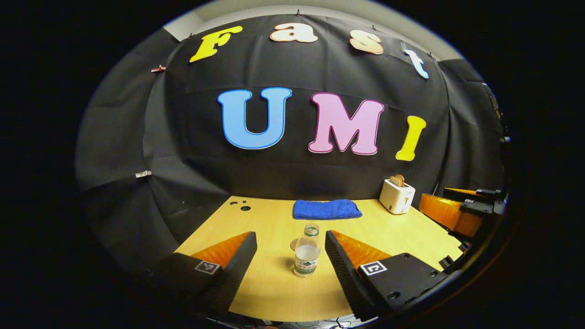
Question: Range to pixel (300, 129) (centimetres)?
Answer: About 65 centimetres.

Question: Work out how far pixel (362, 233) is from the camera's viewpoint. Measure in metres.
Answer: It's 0.54 metres away.

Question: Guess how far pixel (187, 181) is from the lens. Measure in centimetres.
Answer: It's about 67 centimetres away.

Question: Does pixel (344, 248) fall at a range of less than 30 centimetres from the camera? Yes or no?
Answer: Yes.

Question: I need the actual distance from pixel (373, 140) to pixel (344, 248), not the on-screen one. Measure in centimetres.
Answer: approx 71 centimetres

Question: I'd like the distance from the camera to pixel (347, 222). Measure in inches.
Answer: Looks like 25 inches.

